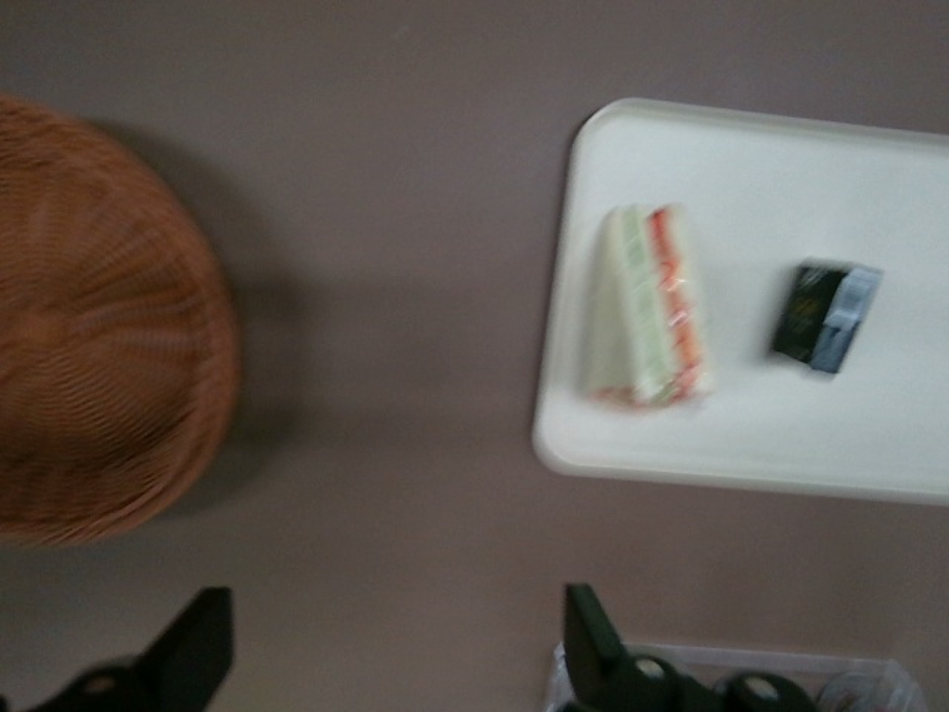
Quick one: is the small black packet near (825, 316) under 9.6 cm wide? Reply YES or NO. YES.
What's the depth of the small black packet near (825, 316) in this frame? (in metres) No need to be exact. 0.38
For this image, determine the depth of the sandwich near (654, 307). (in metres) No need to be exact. 0.36
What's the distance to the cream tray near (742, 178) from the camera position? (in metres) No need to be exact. 0.40
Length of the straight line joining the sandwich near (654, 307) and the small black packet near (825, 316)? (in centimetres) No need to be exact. 12
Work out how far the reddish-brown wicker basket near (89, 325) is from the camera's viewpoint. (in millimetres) 403
